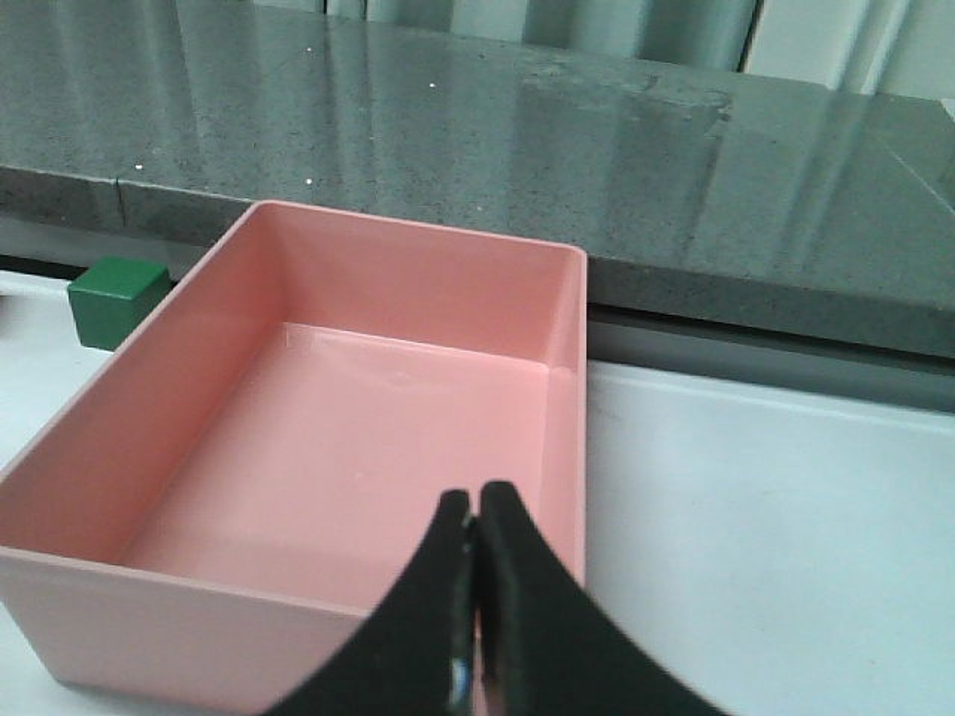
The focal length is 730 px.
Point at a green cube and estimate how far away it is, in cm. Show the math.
Position in the image: (121, 290)
Edge pixels: (77, 332), (145, 261)
Apparent size = √((145 − 77)² + (332 − 261)²) = 98 px
True size ≈ 6.9 cm
Depth = focal length × true size / apparent size = 730 × 6.9 / 98 = 51.4 cm
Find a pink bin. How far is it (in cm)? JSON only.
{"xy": [227, 498], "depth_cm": 42.8}
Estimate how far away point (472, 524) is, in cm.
9.8
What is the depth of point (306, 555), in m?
0.40
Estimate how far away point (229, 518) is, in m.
0.42
